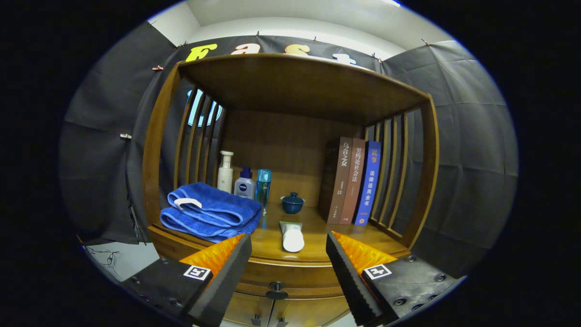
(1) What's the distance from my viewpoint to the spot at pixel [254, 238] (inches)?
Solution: I'd estimate 10.9 in.
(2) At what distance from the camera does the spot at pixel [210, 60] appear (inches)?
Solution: 8.0 in from the camera.
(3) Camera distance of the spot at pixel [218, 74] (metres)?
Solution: 0.262 m, roughly.
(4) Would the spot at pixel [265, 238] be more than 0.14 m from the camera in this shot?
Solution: yep
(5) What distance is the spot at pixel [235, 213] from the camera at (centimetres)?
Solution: It's about 25.7 cm away.
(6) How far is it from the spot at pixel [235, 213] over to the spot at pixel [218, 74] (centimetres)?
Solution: About 32.4 cm, straight-line.
